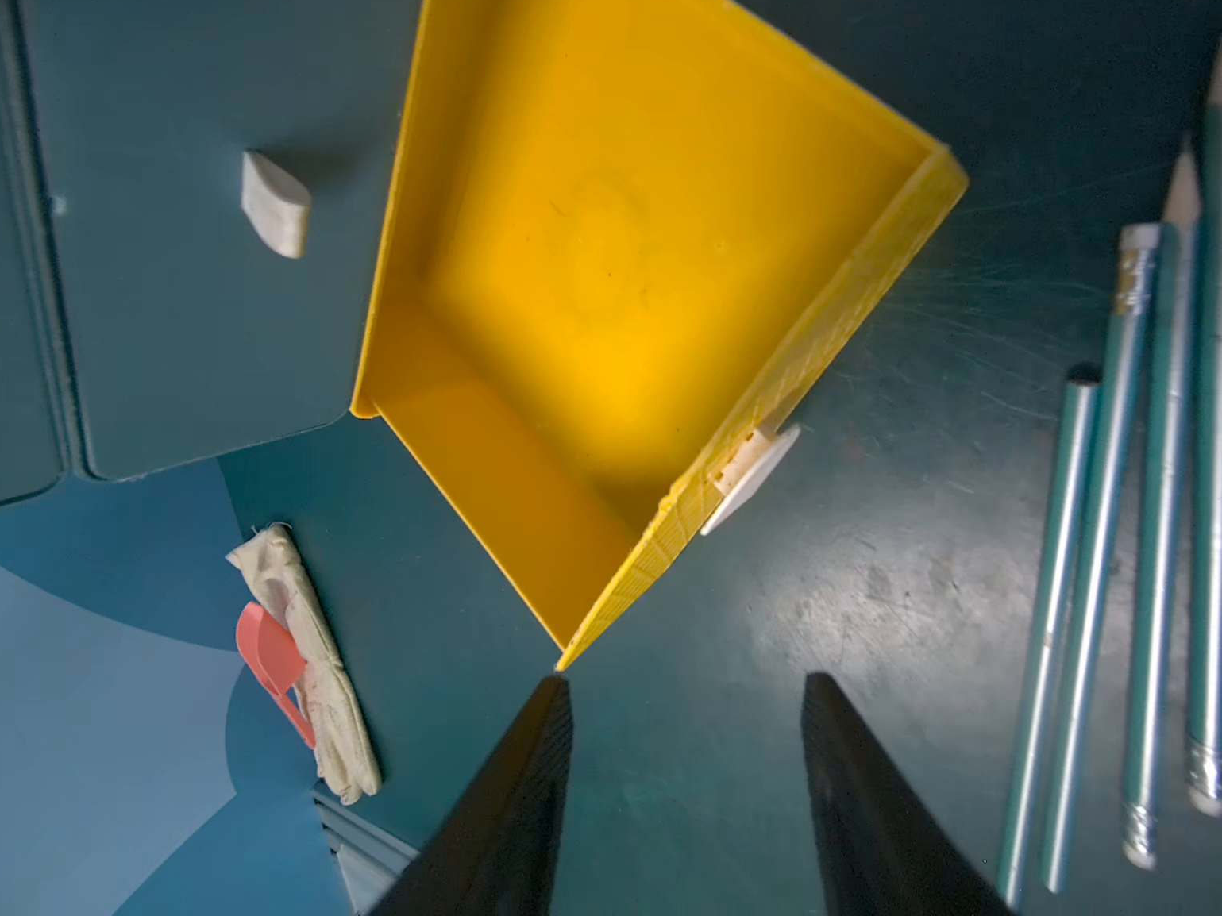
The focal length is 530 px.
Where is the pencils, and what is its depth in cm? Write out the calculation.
Location: (1166, 492)
Edges: (1137, 865), (1186, 139)
Apparent span = √((1186 − 1137)² + (865 − 139)²) = 728 px
Real span ≈ 18.5 cm
Depth = focal length × real span ÷ apparent span = 530 × 18.5 ÷ 728 = 13.5 cm
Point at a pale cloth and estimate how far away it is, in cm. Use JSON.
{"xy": [318, 669], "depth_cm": 48.4}
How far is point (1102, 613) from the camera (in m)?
0.150
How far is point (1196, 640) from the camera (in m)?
0.138
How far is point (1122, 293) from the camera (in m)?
0.133
